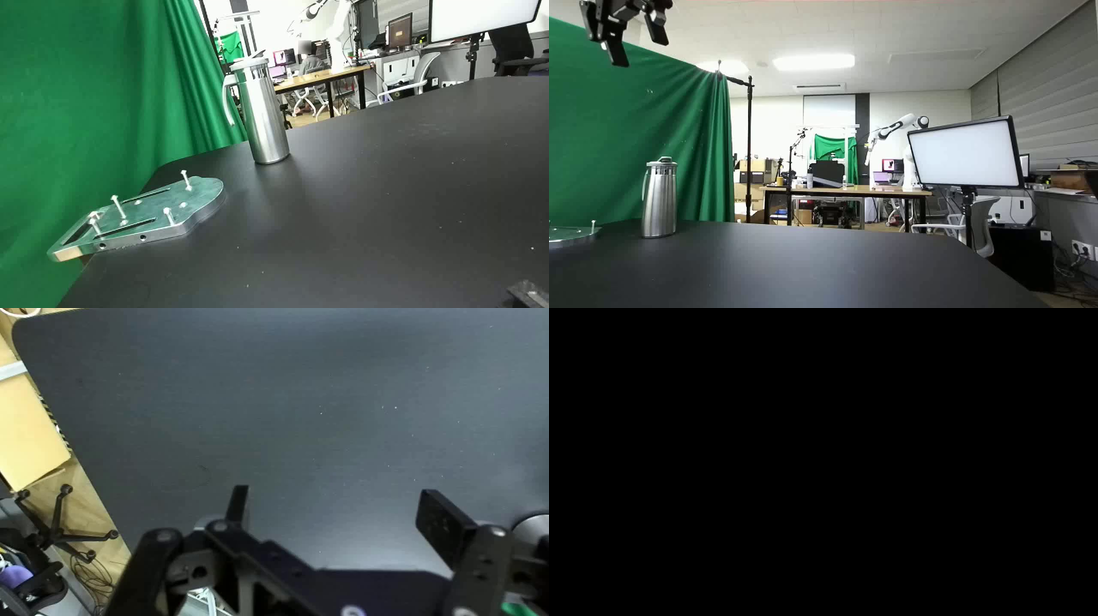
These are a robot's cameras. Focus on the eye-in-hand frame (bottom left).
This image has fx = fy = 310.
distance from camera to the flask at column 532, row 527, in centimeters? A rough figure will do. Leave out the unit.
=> 56
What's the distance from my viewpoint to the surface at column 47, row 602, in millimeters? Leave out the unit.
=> 1805
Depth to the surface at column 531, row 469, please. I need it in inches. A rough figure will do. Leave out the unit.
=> 21
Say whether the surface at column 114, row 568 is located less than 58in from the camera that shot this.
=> No.
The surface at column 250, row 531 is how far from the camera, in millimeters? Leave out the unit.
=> 751
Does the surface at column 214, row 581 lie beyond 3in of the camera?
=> Yes.
